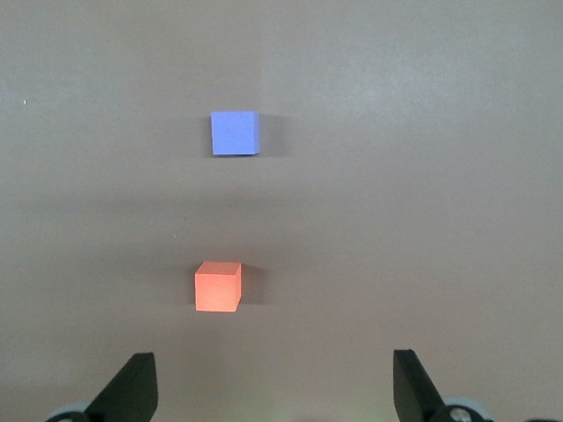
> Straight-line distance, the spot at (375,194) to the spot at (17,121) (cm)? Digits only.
57.8
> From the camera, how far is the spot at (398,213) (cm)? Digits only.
63.3
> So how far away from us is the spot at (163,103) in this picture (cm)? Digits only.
62.8
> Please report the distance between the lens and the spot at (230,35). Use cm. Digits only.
59.9
